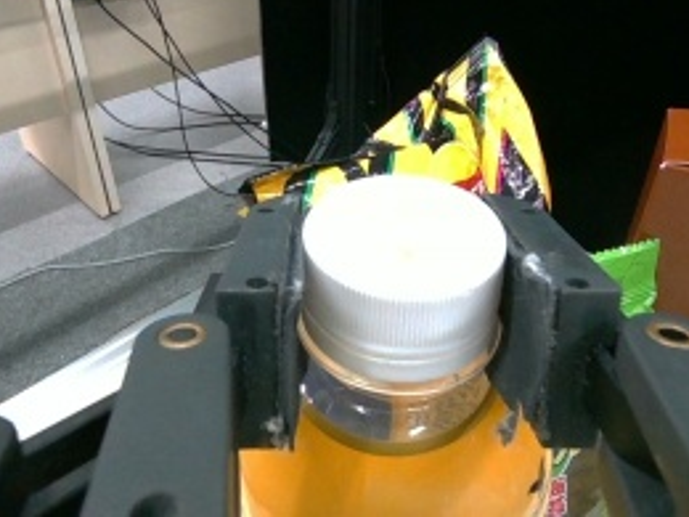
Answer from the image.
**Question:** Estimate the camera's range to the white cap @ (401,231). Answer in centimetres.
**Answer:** Somewhere near 8.6 centimetres.

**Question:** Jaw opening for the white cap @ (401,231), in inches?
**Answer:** Looks like 1.1 inches.

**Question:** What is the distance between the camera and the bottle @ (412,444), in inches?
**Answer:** I'd estimate 3.3 inches.

